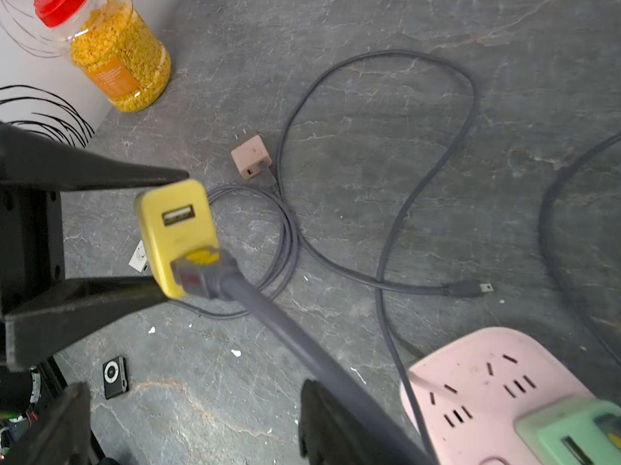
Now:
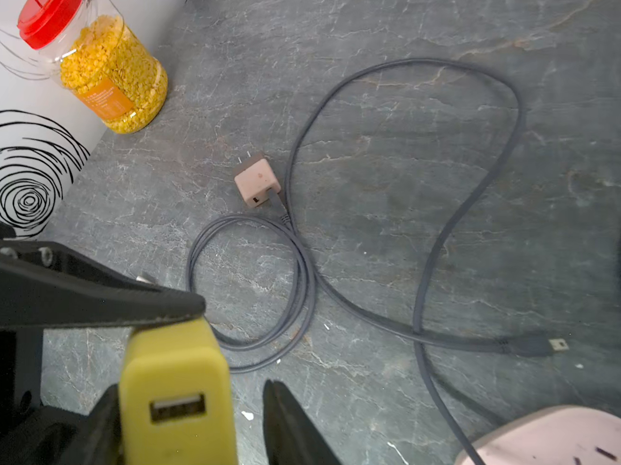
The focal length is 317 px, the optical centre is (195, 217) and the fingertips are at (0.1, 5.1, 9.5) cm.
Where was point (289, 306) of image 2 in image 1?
[274, 262]
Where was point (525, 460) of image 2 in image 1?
[451, 367]
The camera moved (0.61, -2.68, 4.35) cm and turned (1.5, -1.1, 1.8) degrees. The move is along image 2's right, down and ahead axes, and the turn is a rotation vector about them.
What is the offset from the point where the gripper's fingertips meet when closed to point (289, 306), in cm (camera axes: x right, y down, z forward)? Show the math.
In image 1: (274, 262)
Lens distortion: small, but non-square pixels can throw off triangulation
Depth by eye: about 29.8 cm
Right of the camera: about 8.8 cm
Down from the camera: about 7.8 cm
From the fingertips = (right, down, depth) - fingertips = (8.8, 7.8, 29.8) - (0.1, 5.1, 9.5) = (8.7, 2.7, 20.3) cm
Would closing now pinch that exact spot? no
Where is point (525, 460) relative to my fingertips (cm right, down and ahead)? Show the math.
In image 1: (451, 367)
Lens distortion: small
With the camera's turn undone = (451, 367) rotated by (-1.5, 1.1, -1.8) degrees = (469, 371)
Parallax in y = 371 - 460 = -89 px
Pixels from centre = 371 - 217 = 154 px
Depth = (focal length * move down - pixels from centre * move ahead) / parallax = (317 * (-2.68) - 154 * 4.35) / (-89) = (-849.56 - 669.9) / (-89) = -1519.46 / (-89) = 17.1 cm
Right of the camera: about 17.8 cm
Down from the camera: about 12.3 cm
From the fingertips = (right, down, depth) - fingertips = (17.8, 12.3, 17.1) - (0.1, 5.1, 9.5) = (17.7, 7.2, 7.6) cm
Would closing now pinch that exact spot? no
